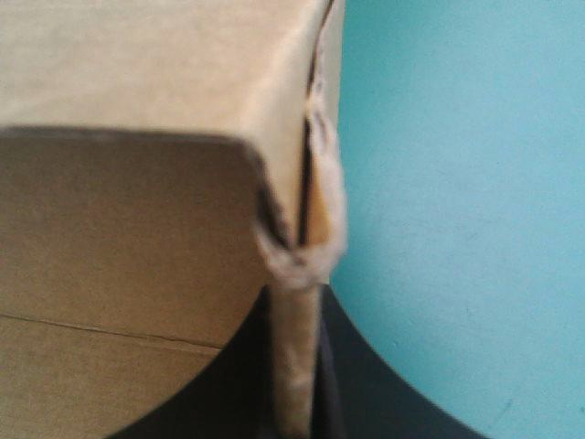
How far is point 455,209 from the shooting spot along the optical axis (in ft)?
0.94

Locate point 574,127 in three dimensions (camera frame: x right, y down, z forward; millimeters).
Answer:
(175, -44, 282)

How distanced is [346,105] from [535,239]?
0.15 meters

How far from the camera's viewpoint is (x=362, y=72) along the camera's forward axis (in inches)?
12.75

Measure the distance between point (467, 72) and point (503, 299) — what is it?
5.91 inches

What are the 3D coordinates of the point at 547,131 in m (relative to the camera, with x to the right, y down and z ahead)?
(0.160, -0.042, 0.285)

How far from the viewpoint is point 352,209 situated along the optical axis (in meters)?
0.30

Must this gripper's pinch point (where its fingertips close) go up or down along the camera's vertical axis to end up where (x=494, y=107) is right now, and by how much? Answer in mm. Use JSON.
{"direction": "up", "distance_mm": 91}

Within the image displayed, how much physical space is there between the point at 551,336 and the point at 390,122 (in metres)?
0.16

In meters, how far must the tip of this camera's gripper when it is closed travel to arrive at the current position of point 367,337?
0.17

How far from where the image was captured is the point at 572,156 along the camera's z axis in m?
0.28

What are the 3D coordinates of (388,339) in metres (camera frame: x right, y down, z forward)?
(0.059, 0.086, 0.276)

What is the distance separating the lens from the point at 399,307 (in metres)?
0.28

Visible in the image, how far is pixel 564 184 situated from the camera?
27.6 centimetres

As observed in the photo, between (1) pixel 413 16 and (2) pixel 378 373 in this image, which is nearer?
(2) pixel 378 373

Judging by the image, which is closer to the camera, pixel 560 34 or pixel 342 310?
pixel 342 310

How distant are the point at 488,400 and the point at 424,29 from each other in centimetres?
24.3

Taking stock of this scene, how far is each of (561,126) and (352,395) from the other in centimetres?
27.6

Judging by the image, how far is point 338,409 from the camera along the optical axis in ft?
0.22

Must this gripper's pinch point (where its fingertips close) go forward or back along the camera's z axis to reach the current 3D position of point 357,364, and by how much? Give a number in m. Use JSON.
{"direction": "back", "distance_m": 0.041}

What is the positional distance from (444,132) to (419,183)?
0.128 feet

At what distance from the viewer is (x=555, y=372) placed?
0.25 meters

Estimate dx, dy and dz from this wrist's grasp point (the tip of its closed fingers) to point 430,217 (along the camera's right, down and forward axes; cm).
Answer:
(8.7, -2.0, 16.6)

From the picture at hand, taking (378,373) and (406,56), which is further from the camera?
(406,56)

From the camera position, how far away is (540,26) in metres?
0.30
